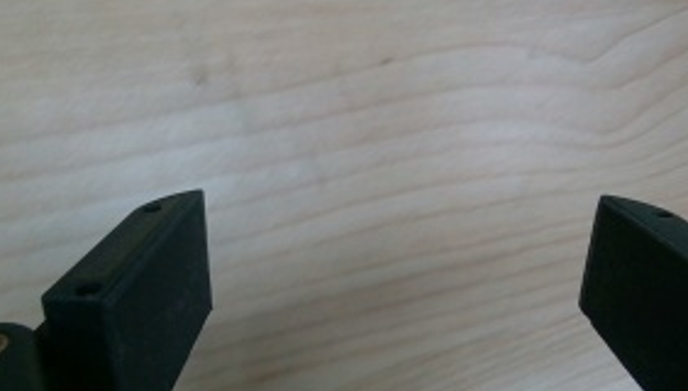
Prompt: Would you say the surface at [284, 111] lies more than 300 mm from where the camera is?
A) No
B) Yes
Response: A

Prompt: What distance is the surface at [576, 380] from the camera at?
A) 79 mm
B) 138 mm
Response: B

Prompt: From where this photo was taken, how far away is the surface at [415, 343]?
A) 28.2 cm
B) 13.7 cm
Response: B

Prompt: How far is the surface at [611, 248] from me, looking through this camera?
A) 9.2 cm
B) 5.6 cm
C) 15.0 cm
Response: A

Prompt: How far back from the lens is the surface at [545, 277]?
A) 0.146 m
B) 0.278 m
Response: A

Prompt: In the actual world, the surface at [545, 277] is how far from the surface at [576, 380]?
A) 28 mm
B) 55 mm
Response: A

